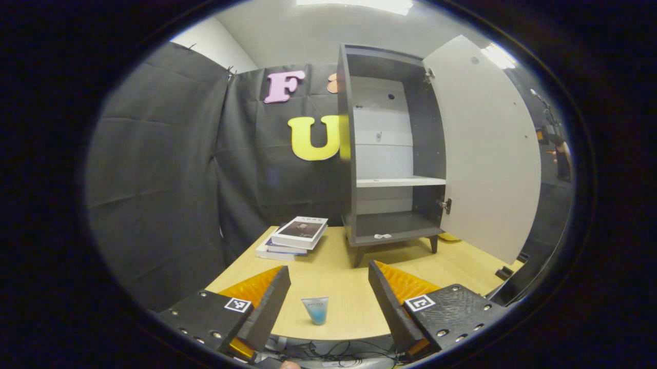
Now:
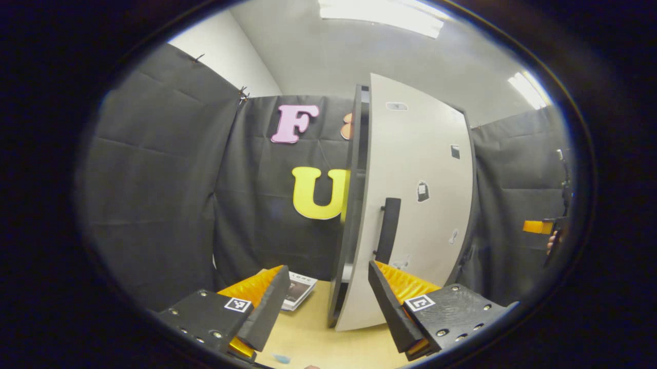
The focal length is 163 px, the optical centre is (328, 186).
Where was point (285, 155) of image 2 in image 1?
[279, 111]
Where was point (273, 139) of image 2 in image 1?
[266, 101]
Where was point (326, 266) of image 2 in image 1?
[332, 208]
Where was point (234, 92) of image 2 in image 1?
[222, 71]
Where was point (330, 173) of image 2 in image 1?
[323, 119]
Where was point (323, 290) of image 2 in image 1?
[334, 234]
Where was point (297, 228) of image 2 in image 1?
[299, 174]
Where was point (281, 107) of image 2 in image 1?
[270, 76]
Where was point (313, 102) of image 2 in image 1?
[299, 68]
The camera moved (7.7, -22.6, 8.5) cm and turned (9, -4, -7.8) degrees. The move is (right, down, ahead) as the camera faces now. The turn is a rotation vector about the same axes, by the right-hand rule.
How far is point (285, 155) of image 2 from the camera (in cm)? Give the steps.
In image 1: (279, 111)
Lens distortion: too large to triangulate
Depth ≈ 98.1 cm
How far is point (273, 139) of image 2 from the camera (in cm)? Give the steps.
In image 1: (266, 101)
Lens distortion: too large to triangulate
Depth ≈ 98.7 cm
